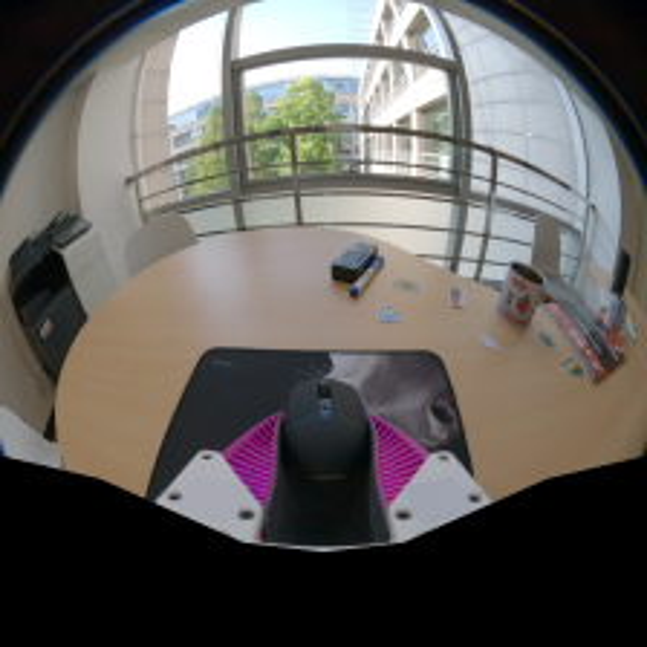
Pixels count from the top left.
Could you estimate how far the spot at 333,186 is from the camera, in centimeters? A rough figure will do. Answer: approx. 144 cm
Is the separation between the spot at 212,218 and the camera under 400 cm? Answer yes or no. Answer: yes
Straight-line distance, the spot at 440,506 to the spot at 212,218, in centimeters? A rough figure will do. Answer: approx. 197 cm
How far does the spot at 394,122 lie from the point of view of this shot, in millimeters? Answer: approx. 1143 mm
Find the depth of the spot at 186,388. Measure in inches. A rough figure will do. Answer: approx. 10 in
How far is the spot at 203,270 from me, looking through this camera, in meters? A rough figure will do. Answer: approx. 0.52 m
